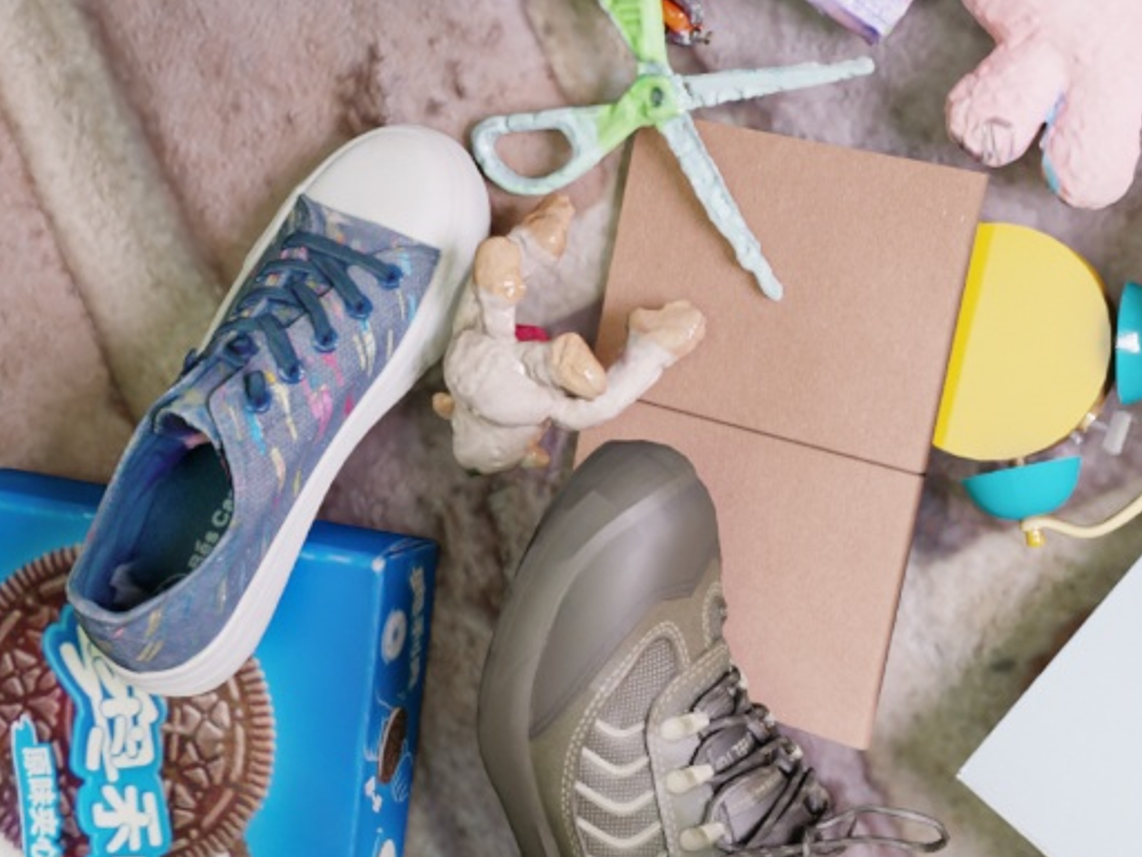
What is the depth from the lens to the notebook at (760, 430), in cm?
75.5
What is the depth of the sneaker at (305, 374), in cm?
74.5
